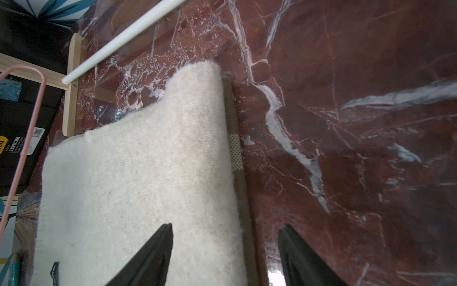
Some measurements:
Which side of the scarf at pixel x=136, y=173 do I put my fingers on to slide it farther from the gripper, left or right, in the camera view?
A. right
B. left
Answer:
A
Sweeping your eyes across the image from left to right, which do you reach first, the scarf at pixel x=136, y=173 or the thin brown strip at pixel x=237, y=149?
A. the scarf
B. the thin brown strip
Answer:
A
